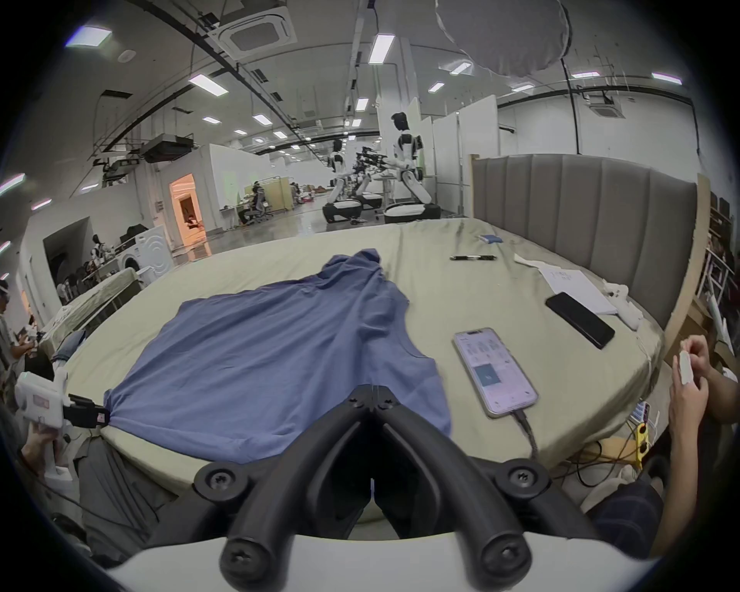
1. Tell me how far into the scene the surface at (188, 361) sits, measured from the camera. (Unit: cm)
31.1 centimetres.
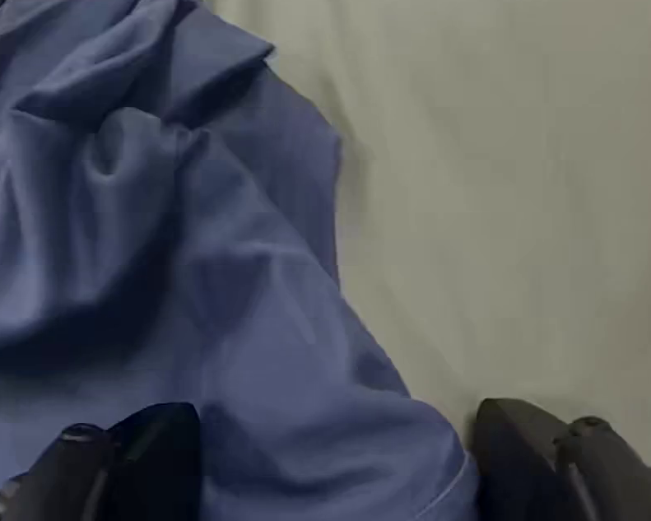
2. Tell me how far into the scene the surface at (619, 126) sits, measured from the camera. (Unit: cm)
11.9 centimetres.
